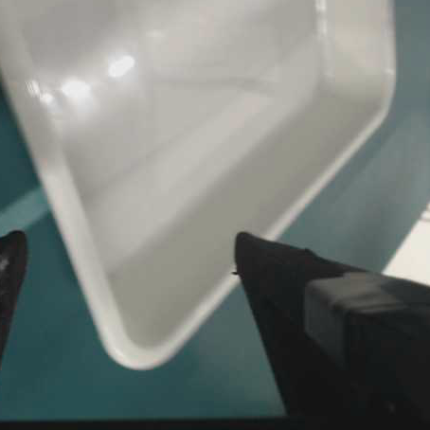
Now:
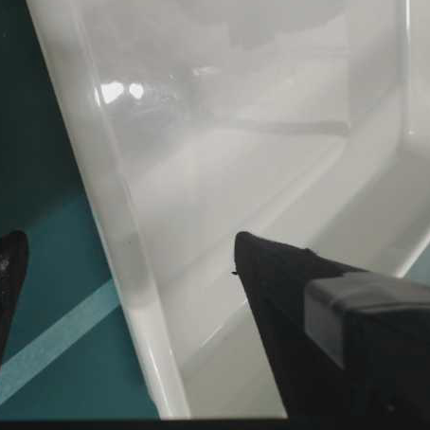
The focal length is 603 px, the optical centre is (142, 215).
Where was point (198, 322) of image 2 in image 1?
[125, 232]
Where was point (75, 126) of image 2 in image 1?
out of view
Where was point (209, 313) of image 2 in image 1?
[136, 224]
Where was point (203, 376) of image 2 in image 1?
[131, 278]
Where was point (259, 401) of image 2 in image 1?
[179, 296]
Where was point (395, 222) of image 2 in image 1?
[310, 151]
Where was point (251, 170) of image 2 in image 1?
[168, 98]
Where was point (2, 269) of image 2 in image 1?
on the gripper
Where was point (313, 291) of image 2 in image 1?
on the gripper
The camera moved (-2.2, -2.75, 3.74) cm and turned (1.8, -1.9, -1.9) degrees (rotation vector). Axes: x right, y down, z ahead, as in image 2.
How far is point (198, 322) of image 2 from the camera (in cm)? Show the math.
In image 1: (125, 232)
Lens distortion: small
Without the rotation = (125, 232) rotated by (-1.8, 1.9, 1.9) degrees = (144, 251)
Shift in y = 251 − 322 = -71 px
Pixels from centre = 251 − 215 = 36 px
Depth = (focal length × move down − pixels from centre × move ahead) / shift = (603 × (-2.75) − 36 × 3.74) / (-71) = (-1658.25 − 134.64) / (-71) = -1792.89 / (-71) = 25.3 cm
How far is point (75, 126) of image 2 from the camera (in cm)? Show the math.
In image 1: out of view, so can't triangulate
Depth by eye ≈ 15.3 cm
